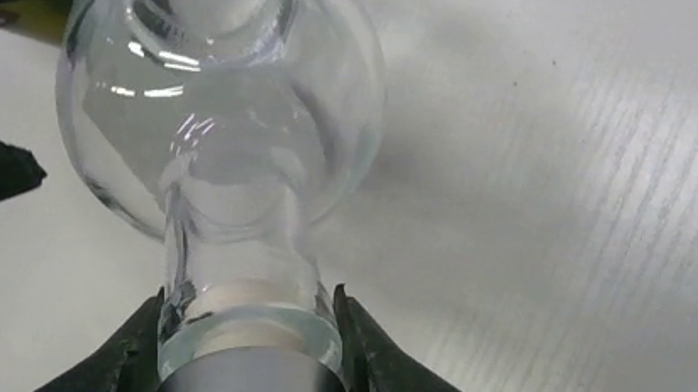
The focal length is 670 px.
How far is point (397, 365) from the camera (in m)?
0.10
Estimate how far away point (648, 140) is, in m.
0.20
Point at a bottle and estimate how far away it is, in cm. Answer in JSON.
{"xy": [221, 94], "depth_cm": 15.6}
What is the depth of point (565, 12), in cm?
21.7
